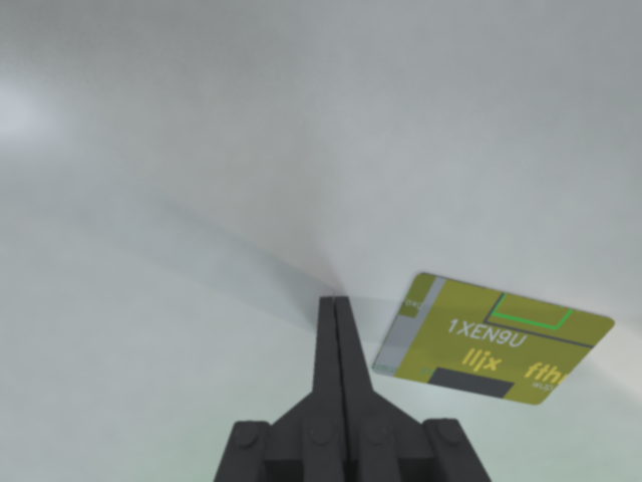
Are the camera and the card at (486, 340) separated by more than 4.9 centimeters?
Yes
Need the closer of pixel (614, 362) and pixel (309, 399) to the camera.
Pixel (309, 399)
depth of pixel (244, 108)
About 7.1 centimeters
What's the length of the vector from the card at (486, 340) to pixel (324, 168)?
About 9.7 centimeters
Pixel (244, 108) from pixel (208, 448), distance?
About 17.2 centimeters
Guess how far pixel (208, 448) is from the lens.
About 13.6 centimeters
